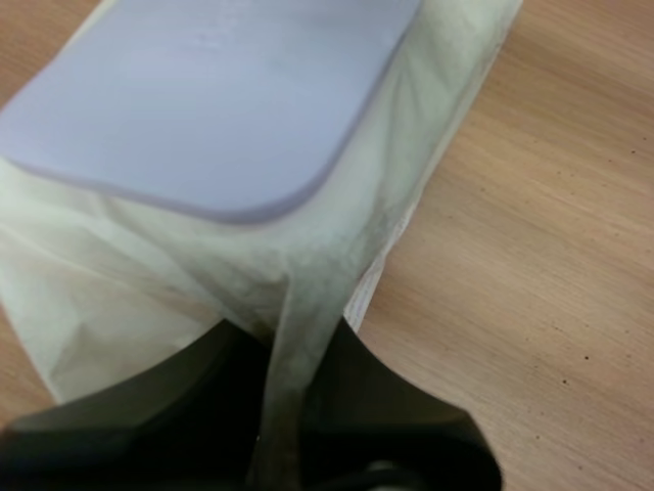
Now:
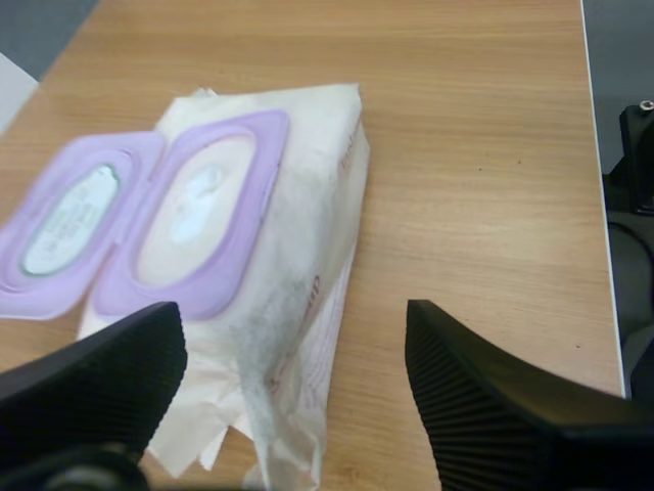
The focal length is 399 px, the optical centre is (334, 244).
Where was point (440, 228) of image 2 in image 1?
[573, 203]
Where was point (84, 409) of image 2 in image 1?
on the gripper
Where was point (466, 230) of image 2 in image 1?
[603, 217]
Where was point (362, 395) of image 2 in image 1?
[434, 376]
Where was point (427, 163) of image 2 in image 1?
[571, 119]
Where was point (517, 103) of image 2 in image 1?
out of view
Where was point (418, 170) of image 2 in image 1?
[559, 123]
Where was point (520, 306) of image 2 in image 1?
[652, 333]
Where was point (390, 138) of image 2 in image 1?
[533, 73]
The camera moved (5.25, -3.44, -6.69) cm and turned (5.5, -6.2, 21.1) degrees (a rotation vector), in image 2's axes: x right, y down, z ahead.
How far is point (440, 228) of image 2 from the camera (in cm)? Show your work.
Match in image 1: (573, 203)
Lens distortion: small
Without the rotation = (573, 203) rotated by (-5.5, 6.2, -21.1) degrees = (604, 143)
Shift in x = 604 - 440 = 164 px
Pixels from centre = 604 - 334 = 270 px
Depth = (focal length * move right - pixels from centre * move ahead) / shift = (399 * 5.25 - 270 * (-6.69)) / 164 = (2094.75 - (-1806.3)) / 164 = 3901.05 / 164 = 23.8 cm
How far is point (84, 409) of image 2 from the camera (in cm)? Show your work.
Match in image 1: it moves with the camera, so can't triangulate
Depth by eye ~ 6.8 cm
